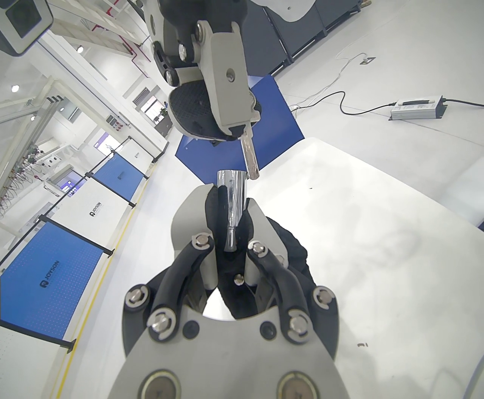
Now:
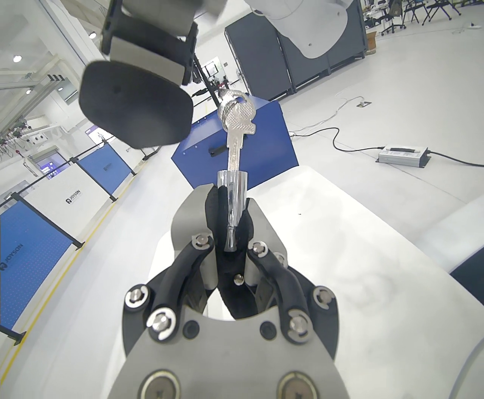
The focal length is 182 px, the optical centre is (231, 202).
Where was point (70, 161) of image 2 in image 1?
[86, 176]
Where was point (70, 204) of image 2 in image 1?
[94, 216]
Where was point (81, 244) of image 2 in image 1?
[112, 251]
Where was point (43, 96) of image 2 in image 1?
[48, 120]
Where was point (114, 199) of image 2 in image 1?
[133, 205]
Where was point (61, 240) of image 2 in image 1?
[93, 251]
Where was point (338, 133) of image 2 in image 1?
[345, 97]
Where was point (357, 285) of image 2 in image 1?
[377, 251]
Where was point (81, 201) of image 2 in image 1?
[103, 212]
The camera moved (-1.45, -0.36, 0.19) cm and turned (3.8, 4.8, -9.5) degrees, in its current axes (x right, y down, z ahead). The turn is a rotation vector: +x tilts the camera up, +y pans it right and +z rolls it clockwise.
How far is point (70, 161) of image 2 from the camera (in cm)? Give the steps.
Match in image 1: (86, 176)
Lens distortion: too large to triangulate
Depth by eye: about 347.3 cm
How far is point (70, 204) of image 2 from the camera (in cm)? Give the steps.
Match in image 1: (94, 216)
Lens distortion: too large to triangulate
Depth by eye: about 304.0 cm
